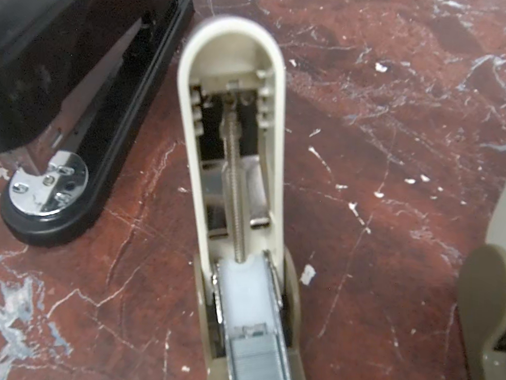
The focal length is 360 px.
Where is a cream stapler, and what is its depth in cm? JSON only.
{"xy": [232, 85], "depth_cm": 7.7}
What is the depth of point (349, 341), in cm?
11.3
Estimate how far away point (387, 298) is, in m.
0.119
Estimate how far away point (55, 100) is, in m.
0.108
